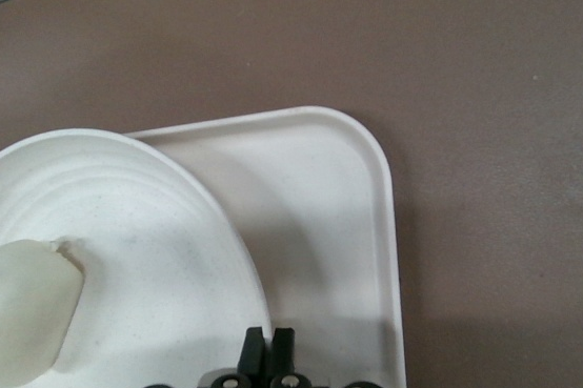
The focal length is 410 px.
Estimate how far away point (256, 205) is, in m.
0.176
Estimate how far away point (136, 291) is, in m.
0.184
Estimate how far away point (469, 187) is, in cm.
15.7
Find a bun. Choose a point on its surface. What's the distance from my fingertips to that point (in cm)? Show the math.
Where the fingertips would meet: at (270, 350), depth ≈ 16.4 cm
Bun: at (22, 311), depth ≈ 16.0 cm
Forward = object depth - fingertip depth = 16.0 - 16.4 = -0.4 cm
Right of the fingertips ≈ -9.8 cm
Down from the fingertips ≈ -1.6 cm
Total distance = sqrt(forward^2 + right^2 + down^2) = sqrt((-0.4)^2 + (-9.8)^2 + (-1.6)^2) = 9.9 cm
